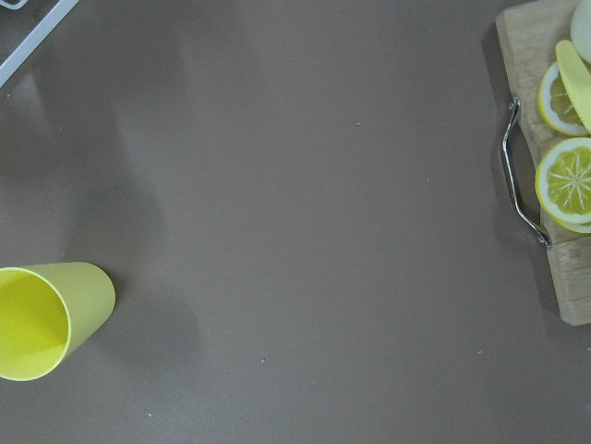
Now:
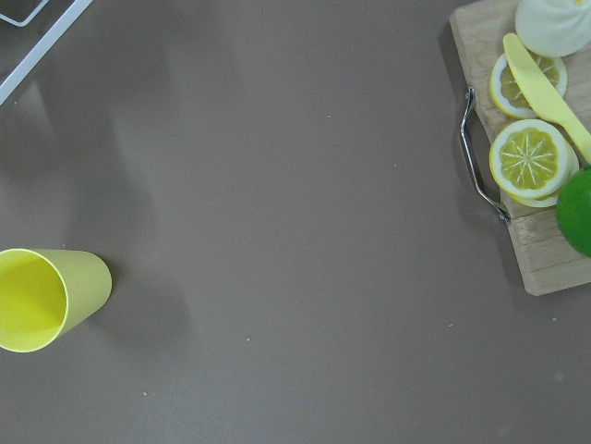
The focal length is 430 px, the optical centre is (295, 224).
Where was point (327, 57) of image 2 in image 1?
[358, 57]
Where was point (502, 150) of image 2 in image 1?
[550, 170]
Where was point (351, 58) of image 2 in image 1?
[384, 60]
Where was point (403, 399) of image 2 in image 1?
[425, 427]
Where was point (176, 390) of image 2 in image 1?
[184, 412]
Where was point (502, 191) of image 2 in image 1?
[545, 213]
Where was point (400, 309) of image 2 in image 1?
[426, 334]
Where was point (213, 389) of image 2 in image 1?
[224, 412]
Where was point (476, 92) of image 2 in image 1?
[522, 103]
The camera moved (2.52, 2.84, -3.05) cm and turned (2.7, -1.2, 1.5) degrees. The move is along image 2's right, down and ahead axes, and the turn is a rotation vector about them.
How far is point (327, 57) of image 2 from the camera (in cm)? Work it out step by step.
Same point in image 1: (358, 57)
Lens distortion: small
Corrected for the turn = (358, 57) rotated by (-2.7, 1.2, -1.5) degrees = (362, 78)
Disparity in x = 362 − 327 = 35 px
Pixels from centre = 362 − 295 = 67 px
Depth = (focal length × move right − pixels from centre × move ahead) / disparity = (430 × 2.52 − 67 × (-3.05)) / 35 = (1083.6 − (-204.35)) / 35 = 1287.95 / 35 = 36.8 cm
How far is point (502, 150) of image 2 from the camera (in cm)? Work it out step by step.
Same point in image 1: (550, 170)
Lens distortion: small
Corrected for the turn = (550, 170) rotated by (-2.7, 1.2, -1.5) degrees = (560, 183)
Disparity in x = 560 − 502 = 58 px
Pixels from centre = 560 − 295 = 265 px
Depth = (focal length × move right − pixels from centre × move ahead) / disparity = (430 × 2.52 − 265 × (-3.05)) / 58 = (1083.6 − (-808.25)) / 58 = 1891.85 / 58 = 32.6 cm
